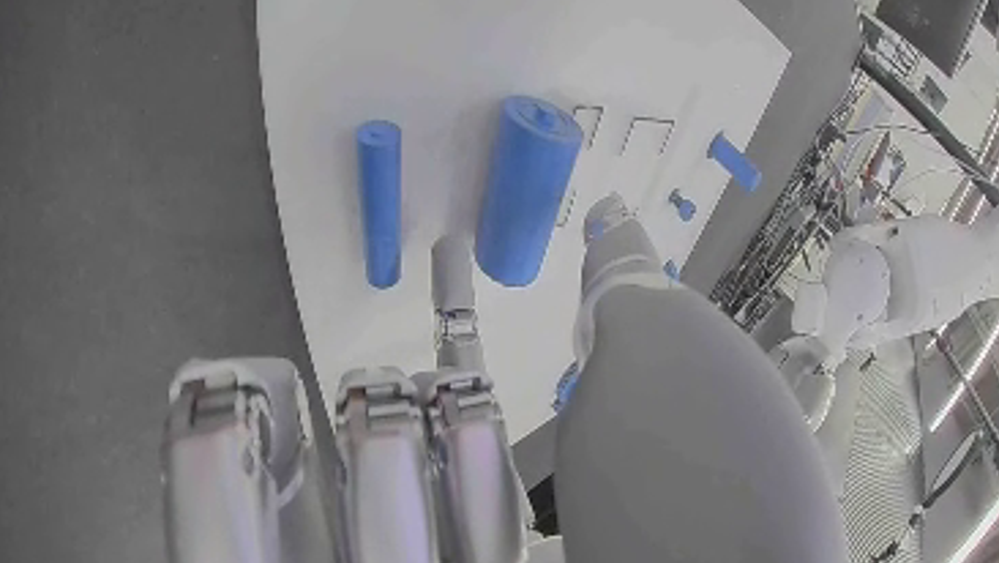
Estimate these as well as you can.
In this image, is the thick blue cylinder near [533, 151] narrower than 53 millimetres?
=> yes
